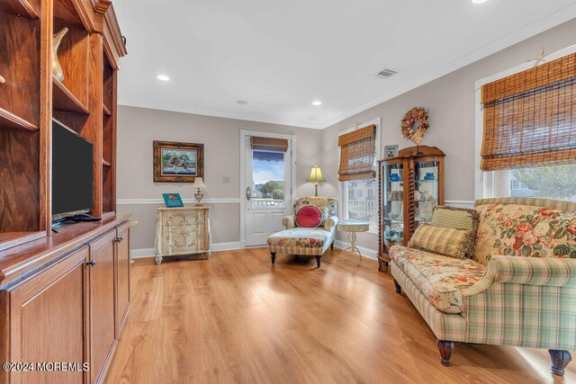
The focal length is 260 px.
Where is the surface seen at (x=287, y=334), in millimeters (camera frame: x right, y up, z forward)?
(-3, -1064, 1923)

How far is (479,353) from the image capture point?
1.71 metres

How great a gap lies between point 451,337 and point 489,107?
7.21 feet

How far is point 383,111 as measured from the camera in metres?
3.81

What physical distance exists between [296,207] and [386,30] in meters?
2.86

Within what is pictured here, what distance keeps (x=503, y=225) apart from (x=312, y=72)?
2447mm

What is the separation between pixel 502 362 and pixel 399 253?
1.06 metres

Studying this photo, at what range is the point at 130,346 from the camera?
1762 millimetres

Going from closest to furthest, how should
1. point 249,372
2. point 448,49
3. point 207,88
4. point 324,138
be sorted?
point 249,372
point 448,49
point 207,88
point 324,138

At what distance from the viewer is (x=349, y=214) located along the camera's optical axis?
469 cm

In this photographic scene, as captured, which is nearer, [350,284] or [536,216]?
[536,216]

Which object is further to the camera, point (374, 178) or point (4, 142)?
point (374, 178)

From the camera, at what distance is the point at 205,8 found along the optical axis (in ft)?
6.67

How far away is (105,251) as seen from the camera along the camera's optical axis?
1405 millimetres

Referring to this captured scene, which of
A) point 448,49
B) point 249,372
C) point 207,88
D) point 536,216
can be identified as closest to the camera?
point 249,372

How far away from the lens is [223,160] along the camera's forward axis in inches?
180

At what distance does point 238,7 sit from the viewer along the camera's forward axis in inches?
79.7

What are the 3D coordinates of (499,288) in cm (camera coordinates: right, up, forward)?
(126, -57, 153)

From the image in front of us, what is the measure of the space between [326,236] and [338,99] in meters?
2.09

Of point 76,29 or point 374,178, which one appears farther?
point 374,178

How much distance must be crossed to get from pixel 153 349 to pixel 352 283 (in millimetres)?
2038

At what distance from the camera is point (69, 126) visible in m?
1.62

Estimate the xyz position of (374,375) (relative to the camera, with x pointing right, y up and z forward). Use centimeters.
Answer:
(50, -107, 150)
